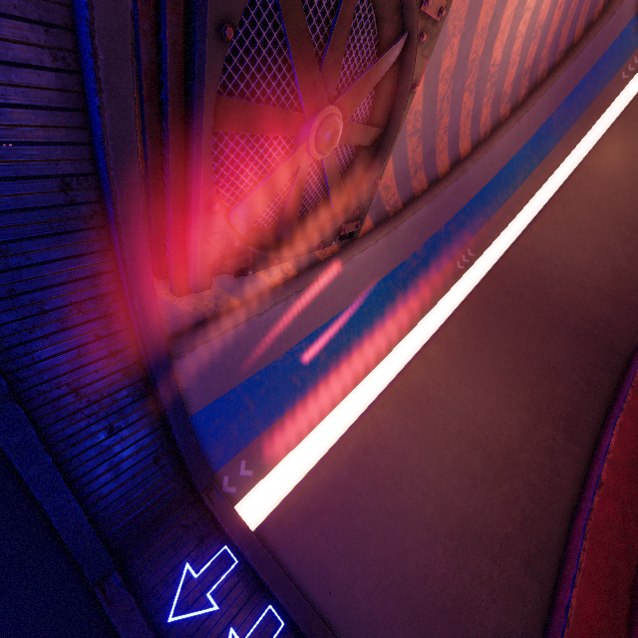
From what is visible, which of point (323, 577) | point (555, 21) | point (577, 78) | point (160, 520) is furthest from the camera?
point (577, 78)

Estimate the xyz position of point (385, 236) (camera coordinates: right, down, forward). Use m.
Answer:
(2.37, -2.94, 11.41)

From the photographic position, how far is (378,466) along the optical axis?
368 inches

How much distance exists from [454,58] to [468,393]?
35.4ft

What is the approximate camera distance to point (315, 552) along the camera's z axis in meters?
7.54

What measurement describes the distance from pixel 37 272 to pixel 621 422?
1597cm

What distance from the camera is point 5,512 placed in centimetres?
511

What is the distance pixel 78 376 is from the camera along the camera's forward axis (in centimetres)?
518

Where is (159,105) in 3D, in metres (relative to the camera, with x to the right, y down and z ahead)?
(-2.15, -2.88, 4.29)

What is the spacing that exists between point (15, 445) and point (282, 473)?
5987mm

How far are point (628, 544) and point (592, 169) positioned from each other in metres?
18.0

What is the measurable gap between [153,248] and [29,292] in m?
1.87

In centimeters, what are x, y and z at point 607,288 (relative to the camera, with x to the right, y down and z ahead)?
(1315, -139, 1453)

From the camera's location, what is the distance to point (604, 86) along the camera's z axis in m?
18.1

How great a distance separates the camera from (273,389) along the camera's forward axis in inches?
359

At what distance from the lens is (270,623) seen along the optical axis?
6.10m

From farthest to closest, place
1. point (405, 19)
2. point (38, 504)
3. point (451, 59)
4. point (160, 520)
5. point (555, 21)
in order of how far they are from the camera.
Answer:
1. point (555, 21)
2. point (451, 59)
3. point (160, 520)
4. point (405, 19)
5. point (38, 504)

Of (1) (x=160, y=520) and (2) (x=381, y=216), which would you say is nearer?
(1) (x=160, y=520)

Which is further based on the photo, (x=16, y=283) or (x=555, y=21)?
(x=555, y=21)

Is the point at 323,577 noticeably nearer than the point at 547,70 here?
Yes

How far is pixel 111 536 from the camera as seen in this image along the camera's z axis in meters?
5.98

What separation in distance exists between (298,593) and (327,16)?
10364 mm

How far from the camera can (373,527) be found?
27.0ft
